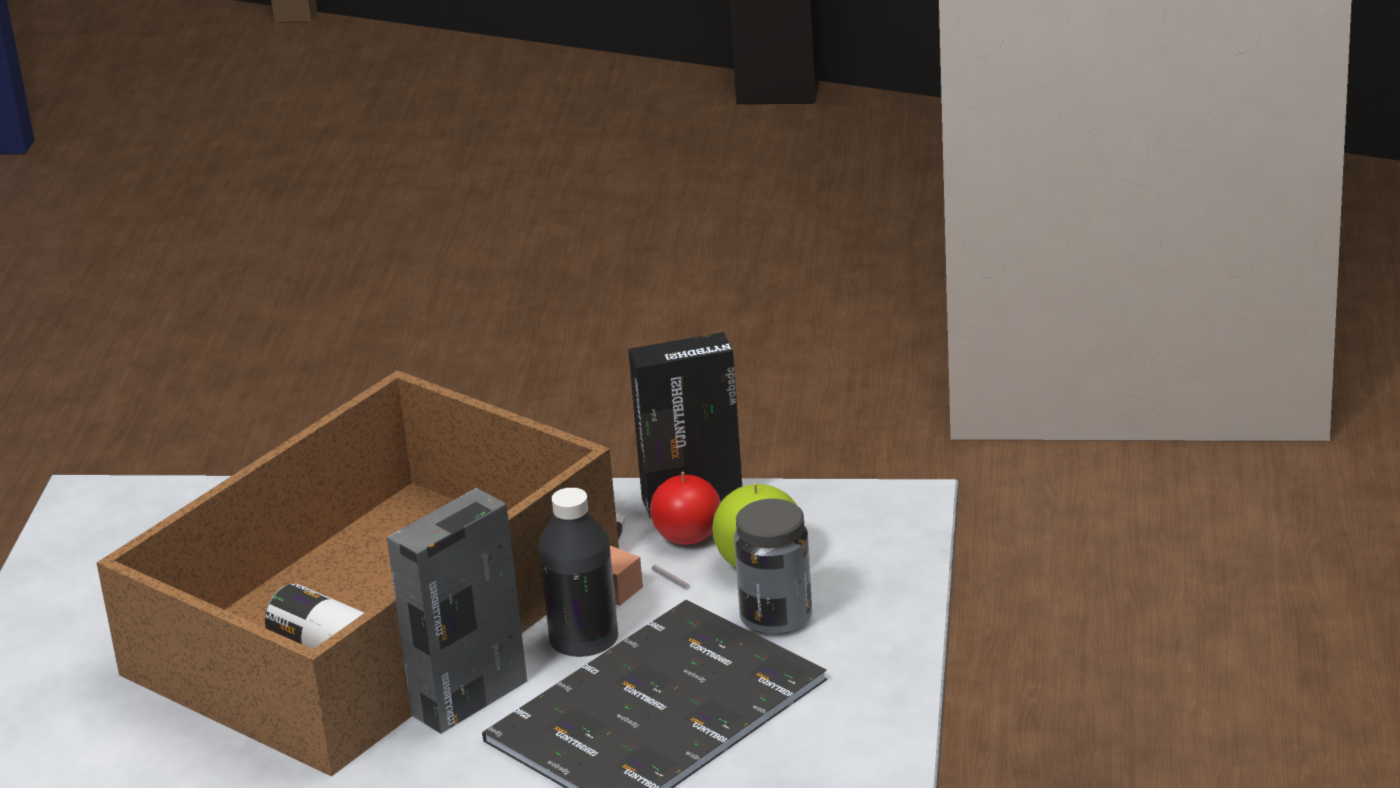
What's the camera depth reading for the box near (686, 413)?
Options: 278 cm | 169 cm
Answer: 278 cm
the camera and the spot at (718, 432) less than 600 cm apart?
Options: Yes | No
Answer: Yes
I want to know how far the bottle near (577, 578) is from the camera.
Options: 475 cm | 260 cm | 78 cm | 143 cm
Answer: 260 cm
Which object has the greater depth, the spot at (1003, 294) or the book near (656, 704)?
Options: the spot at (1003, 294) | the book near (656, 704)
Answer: the spot at (1003, 294)
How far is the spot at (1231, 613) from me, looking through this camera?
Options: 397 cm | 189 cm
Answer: 397 cm
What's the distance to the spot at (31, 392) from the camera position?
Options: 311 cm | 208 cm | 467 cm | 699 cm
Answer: 467 cm
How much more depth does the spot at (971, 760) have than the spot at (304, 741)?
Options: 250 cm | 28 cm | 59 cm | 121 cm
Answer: 121 cm
